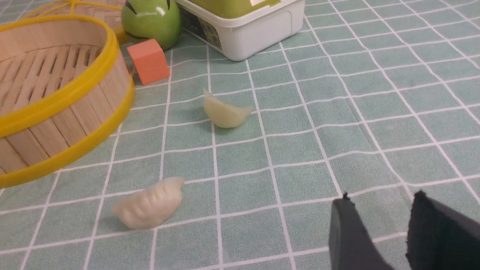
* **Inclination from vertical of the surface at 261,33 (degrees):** 7
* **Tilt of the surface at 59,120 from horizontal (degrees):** 90
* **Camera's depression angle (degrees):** 42
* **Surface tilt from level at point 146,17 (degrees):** 50
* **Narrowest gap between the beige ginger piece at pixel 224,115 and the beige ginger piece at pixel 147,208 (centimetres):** 6.9
